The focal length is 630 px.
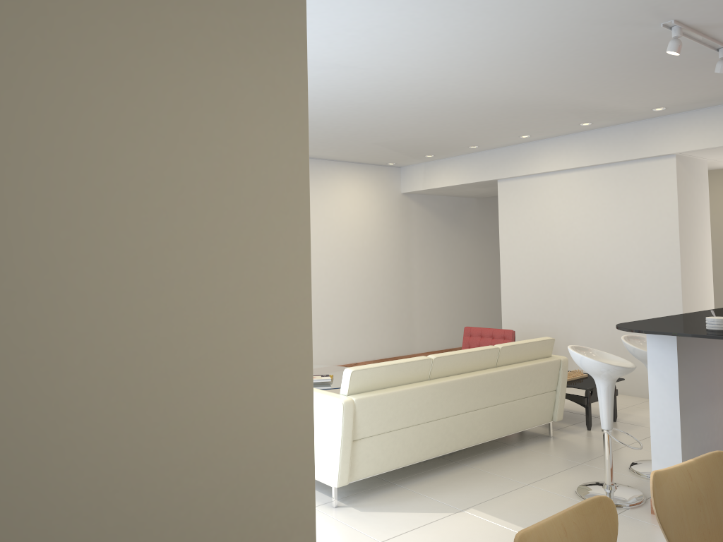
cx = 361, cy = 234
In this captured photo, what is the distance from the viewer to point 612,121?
7.17 m

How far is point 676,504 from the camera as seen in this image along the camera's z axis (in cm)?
220

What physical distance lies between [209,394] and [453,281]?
9.38 metres

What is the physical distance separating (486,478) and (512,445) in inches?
35.0

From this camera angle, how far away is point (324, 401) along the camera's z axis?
4234mm

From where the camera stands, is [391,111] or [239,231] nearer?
[239,231]

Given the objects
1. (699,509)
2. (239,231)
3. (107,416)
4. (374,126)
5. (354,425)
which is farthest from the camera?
(374,126)

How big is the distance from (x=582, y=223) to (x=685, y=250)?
124 centimetres

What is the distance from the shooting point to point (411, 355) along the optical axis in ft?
33.7

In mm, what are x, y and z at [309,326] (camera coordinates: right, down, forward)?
(-176, 313, 2116)

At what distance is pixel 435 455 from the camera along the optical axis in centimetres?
474

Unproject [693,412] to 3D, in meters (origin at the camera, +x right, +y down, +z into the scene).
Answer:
(2.11, 1.13, 3.97)

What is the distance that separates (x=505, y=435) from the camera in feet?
17.5

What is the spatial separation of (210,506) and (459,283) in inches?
375

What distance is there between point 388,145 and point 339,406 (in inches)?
192

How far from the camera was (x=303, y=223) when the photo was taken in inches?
83.5

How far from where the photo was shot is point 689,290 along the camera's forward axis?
700cm

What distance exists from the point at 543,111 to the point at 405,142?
211 centimetres

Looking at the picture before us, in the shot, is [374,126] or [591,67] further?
[374,126]

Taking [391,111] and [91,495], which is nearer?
[91,495]

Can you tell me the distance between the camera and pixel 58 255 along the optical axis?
1.63 m

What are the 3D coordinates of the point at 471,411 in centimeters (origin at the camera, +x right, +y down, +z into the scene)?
(87, 140, 493)

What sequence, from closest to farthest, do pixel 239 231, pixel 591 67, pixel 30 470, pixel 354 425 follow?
pixel 30 470, pixel 239 231, pixel 354 425, pixel 591 67
